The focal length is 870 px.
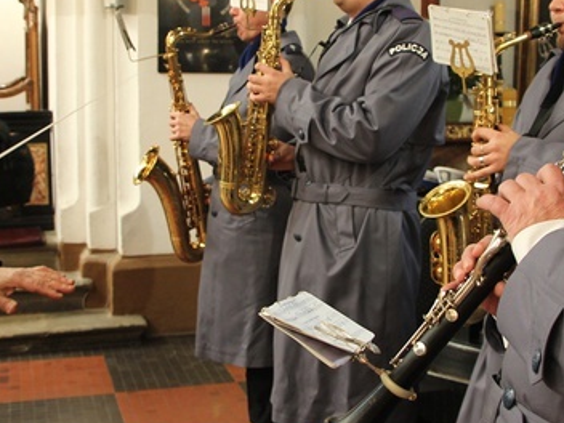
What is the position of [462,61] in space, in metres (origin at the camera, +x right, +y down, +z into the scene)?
(0.54, -0.45, 2.58)

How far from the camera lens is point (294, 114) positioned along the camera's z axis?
2912mm

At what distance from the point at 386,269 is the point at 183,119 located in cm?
129

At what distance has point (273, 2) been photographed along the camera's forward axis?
3.54 meters

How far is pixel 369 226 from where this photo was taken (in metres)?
2.93

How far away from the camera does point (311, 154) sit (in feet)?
9.96

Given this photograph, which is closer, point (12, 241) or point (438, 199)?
point (438, 199)

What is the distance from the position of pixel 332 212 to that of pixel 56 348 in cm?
263

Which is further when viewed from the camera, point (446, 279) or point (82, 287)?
point (82, 287)

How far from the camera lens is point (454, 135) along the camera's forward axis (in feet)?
20.2

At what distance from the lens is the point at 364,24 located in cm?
300

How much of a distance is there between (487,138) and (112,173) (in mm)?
3196

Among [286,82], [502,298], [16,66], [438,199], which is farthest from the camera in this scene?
[16,66]

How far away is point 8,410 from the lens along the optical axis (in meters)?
4.18

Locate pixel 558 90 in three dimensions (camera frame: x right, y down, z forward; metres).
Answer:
(0.87, -0.38, 2.73)

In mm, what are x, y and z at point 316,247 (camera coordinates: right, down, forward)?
(117, 121, 2984)

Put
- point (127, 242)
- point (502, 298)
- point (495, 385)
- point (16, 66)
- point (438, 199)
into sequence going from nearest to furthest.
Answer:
point (502, 298)
point (495, 385)
point (438, 199)
point (127, 242)
point (16, 66)

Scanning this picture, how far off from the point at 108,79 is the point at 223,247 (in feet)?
6.75

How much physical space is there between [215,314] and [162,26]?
2057 millimetres

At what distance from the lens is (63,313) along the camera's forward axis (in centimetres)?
527

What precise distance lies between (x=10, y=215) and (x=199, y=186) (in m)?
2.59

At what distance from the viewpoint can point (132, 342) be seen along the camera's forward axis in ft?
16.8

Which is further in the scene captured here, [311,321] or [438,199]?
[438,199]
